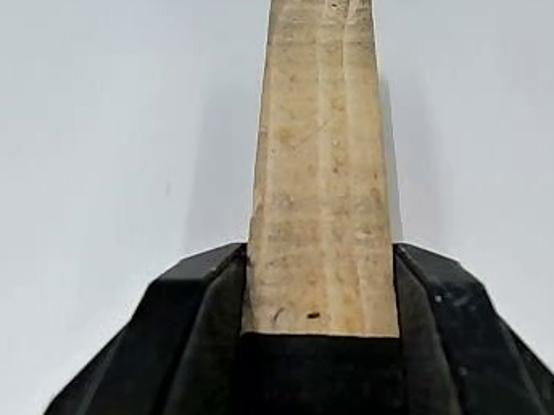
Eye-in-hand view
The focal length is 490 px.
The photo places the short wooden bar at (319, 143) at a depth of 11.8 centimetres.
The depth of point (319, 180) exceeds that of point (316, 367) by 2.6 centimetres.
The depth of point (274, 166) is 11.6 centimetres.
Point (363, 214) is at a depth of 10.6 centimetres.
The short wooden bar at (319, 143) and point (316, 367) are 5.5 centimetres apart.
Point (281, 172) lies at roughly 11.4 centimetres from the camera.
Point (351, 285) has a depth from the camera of 9.4 centimetres.
